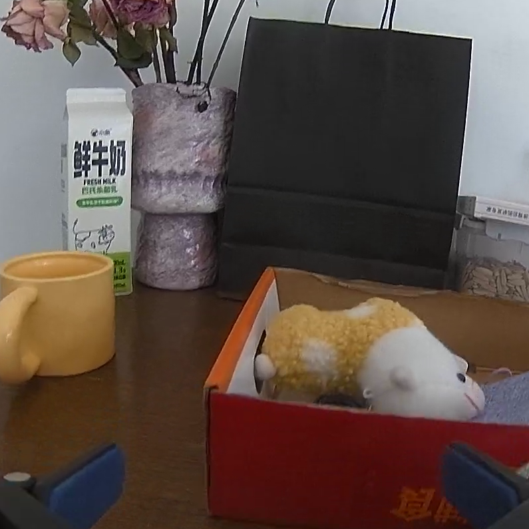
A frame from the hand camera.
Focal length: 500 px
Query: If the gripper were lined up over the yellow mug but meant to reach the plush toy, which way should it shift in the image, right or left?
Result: right
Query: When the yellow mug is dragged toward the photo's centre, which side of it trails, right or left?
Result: left
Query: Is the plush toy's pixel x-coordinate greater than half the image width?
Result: yes
